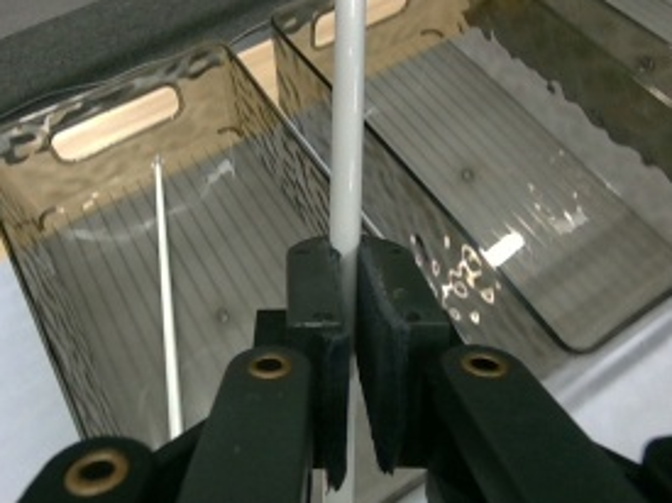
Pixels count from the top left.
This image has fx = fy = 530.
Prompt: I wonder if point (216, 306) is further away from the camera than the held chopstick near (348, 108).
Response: yes

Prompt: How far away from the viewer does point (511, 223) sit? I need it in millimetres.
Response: 348mm

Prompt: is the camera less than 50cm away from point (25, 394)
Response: yes

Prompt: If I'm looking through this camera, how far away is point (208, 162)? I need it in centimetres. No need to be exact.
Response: 36cm

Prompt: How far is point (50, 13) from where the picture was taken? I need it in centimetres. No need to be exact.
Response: 140cm

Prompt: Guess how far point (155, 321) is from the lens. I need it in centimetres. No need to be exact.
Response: 31cm

